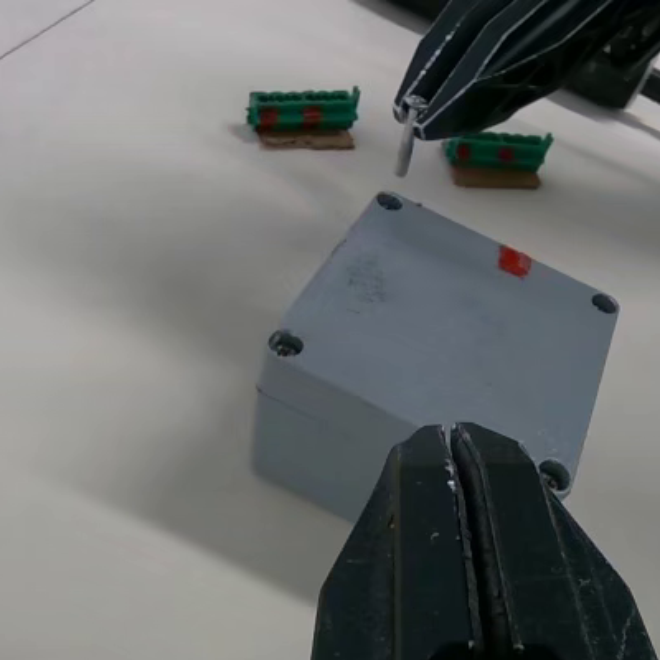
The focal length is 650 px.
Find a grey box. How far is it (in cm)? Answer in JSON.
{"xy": [428, 322], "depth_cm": 14.7}
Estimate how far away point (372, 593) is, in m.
0.062
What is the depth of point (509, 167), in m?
0.270
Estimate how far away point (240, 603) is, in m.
0.148
